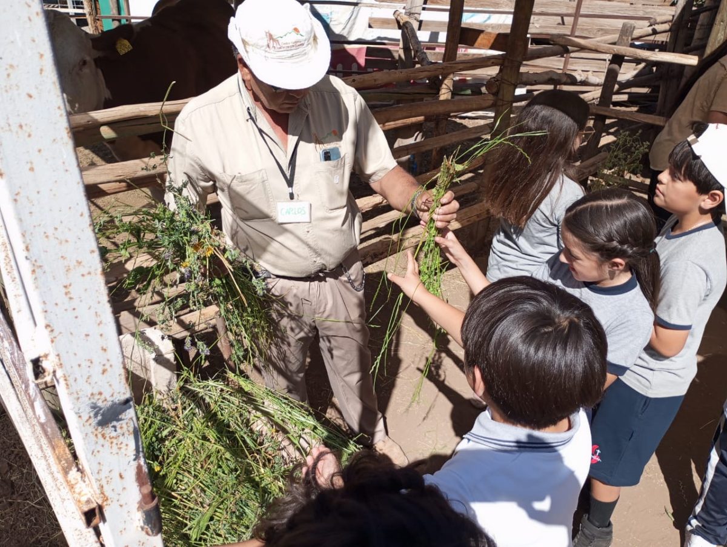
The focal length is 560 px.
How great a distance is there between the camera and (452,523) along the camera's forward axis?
850mm

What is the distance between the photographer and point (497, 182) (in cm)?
242

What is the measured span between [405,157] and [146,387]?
2.56 metres

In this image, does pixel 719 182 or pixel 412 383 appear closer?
pixel 719 182

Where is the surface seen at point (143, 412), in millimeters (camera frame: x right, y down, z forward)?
(-788, 497, 2018)

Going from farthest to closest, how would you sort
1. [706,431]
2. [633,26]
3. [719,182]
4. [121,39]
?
[633,26]
[121,39]
[706,431]
[719,182]

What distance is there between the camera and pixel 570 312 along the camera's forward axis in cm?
121

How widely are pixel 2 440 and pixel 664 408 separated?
288 cm

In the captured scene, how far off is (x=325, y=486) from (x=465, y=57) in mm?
8826

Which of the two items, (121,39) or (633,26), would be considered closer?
(121,39)

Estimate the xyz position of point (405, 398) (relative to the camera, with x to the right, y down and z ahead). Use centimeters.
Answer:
(24, 72, 324)

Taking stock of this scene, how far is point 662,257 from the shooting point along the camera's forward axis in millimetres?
1915

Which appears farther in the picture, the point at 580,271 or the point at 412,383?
the point at 412,383

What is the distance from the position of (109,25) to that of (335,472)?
1021 cm

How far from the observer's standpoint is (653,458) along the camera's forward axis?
2914mm

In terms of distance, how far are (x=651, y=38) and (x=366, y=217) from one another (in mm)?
6024

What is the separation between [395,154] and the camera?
3812 mm

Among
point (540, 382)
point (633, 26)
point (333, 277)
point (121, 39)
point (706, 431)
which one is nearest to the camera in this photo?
point (540, 382)

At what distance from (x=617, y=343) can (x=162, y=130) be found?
2.35 m

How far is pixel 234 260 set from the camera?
75.3 inches

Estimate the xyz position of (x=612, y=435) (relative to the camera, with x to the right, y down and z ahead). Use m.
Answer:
(0.95, 0.62, 2.16)

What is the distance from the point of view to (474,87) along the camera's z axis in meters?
6.86

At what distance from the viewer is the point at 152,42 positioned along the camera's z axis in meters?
4.95
